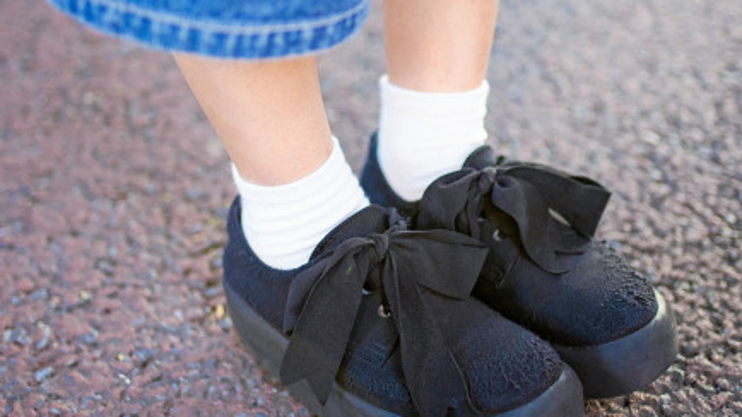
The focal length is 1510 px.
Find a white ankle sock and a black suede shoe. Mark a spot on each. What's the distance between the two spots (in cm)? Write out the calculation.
White ankle sock: pixel (298, 211), depth ~ 87.9 cm
Black suede shoe: pixel (404, 351), depth ~ 86.4 cm
Difference in the image plane ~ 10.1 cm
Depth difference = 87.9 - 86.4 = 1.5 cm
Distance = sqrt(difference in the image plane**2 + depth difference**2) = sqrt(10.1**2 + 1.5**2) = 10.2 cm
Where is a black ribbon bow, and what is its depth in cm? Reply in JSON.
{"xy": [404, 301], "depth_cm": 87.1}
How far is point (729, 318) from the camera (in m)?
0.990
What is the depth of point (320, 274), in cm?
86.8
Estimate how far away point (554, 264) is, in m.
0.917
